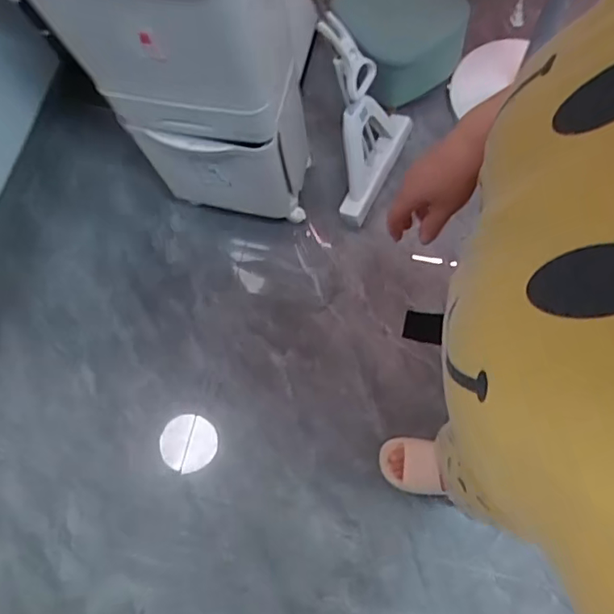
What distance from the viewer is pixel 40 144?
1.51 meters

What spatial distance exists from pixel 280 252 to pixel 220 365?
0.41m

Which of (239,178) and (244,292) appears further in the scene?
(244,292)

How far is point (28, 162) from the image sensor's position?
151.9 centimetres

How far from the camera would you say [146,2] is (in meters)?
0.76

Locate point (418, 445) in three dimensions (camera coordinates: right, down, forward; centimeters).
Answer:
(24.9, 30.7, 124.0)

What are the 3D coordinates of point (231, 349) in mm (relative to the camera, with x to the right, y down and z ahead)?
(-186, 105, 1409)

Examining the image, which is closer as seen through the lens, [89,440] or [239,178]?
[239,178]

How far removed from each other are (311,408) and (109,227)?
74.5 centimetres

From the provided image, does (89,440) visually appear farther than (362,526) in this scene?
Yes

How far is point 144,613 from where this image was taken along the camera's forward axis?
4.113 ft

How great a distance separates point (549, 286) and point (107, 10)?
0.78 m

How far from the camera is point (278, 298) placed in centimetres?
144.2

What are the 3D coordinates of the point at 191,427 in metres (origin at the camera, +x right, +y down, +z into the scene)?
(-0.269, 0.280, 1.343)

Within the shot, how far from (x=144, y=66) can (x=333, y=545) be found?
1.04 metres

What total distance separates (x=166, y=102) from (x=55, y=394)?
33.08 inches

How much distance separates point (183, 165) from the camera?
1238 mm

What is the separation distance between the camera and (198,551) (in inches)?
50.28

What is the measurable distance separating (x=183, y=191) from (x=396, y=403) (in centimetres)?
73.8

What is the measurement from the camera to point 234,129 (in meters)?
1.11

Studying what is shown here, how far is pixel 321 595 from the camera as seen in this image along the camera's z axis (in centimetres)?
123.4
